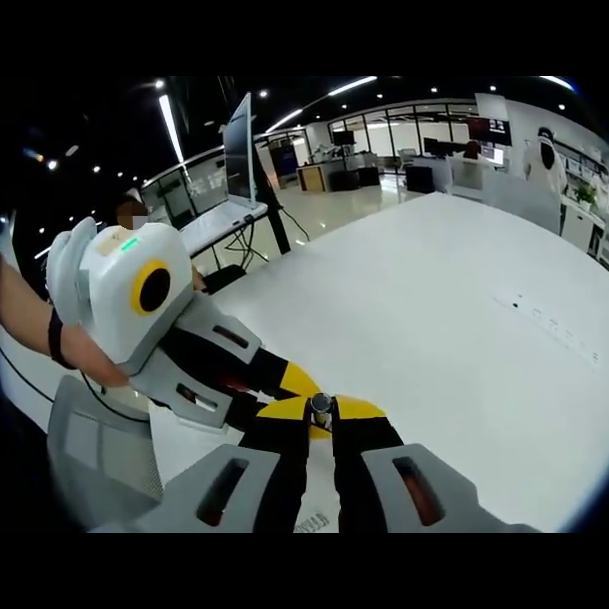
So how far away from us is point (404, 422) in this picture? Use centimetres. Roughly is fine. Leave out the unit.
17
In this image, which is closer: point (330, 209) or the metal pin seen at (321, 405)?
metal pin seen at (321, 405)
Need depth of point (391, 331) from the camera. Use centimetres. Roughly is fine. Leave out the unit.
27
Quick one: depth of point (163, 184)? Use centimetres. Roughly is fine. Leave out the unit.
426
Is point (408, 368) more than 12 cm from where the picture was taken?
Yes
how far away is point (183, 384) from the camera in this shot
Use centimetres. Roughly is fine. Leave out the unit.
10
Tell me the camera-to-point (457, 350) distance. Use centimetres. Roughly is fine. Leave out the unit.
21
